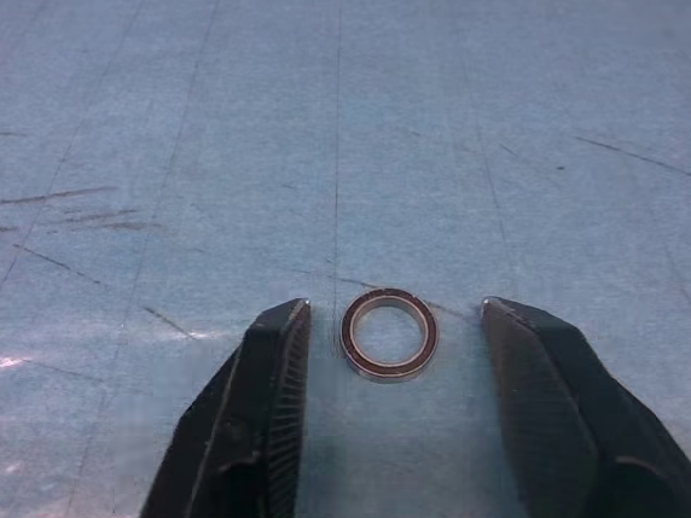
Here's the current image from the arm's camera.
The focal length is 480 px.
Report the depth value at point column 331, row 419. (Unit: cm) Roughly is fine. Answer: 10
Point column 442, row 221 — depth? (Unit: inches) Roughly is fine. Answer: 5
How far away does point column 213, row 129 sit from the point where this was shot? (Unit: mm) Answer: 147
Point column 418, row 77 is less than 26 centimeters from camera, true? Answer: Yep.
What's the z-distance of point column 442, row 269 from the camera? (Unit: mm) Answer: 118
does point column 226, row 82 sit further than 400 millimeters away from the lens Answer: Nope.
